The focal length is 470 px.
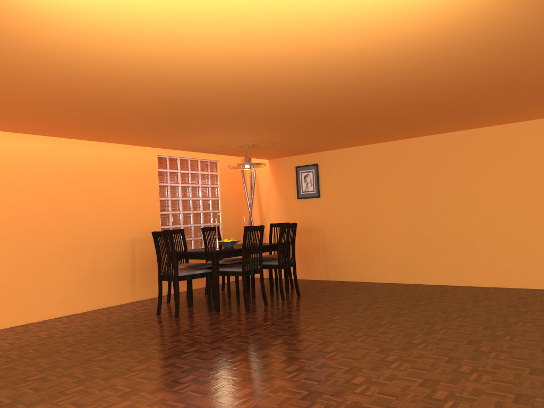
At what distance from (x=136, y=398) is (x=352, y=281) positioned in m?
4.05

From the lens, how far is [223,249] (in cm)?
469

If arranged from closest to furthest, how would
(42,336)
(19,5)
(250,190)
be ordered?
(19,5), (42,336), (250,190)

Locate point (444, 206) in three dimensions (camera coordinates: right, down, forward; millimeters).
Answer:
(1954, 33, 5325)

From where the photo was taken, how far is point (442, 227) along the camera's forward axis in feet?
17.5

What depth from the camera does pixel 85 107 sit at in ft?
10.9

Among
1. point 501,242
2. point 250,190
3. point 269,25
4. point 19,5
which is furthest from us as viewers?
point 250,190

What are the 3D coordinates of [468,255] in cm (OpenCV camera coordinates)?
(216, 56, 518)

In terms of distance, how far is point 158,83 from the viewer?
285 cm

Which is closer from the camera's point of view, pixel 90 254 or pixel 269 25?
pixel 269 25

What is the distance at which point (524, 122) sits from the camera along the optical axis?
483cm

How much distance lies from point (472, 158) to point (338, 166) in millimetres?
1661

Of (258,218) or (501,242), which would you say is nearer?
(501,242)

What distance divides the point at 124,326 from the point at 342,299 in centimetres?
213

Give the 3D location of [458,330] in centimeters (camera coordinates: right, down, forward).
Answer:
(132, 89, 332)

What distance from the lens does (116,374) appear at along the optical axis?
9.06 ft

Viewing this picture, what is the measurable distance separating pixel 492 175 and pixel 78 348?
430cm

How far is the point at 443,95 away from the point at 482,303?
191 cm

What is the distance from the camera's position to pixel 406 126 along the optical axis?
473cm

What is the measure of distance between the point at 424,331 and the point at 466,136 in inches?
105

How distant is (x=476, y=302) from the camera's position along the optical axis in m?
4.27

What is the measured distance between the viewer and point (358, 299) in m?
4.72

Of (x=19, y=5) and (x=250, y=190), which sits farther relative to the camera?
(x=250, y=190)
